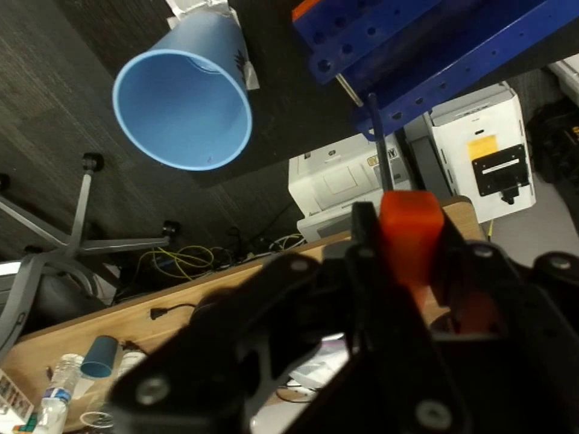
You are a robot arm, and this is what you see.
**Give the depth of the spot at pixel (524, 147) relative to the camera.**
1.098 metres

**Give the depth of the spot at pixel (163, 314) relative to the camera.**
1.062 metres

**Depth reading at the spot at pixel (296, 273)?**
0.115 metres

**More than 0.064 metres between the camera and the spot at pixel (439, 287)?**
Yes

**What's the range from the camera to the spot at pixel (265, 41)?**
0.391 metres

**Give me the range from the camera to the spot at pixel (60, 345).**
1.146 metres

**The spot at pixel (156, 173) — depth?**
1.612 metres

